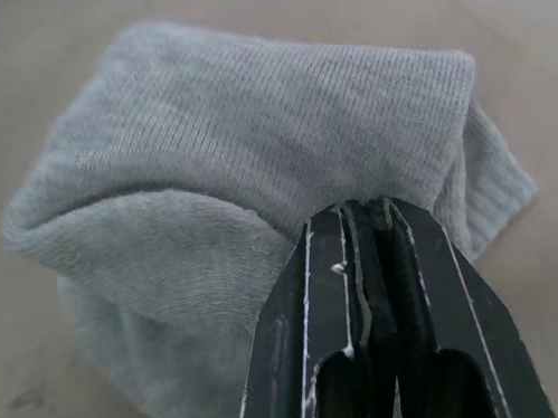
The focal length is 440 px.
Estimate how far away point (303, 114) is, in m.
0.097
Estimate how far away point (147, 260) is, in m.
0.085
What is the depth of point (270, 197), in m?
0.096
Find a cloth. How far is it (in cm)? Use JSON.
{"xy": [170, 195], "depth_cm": 8.6}
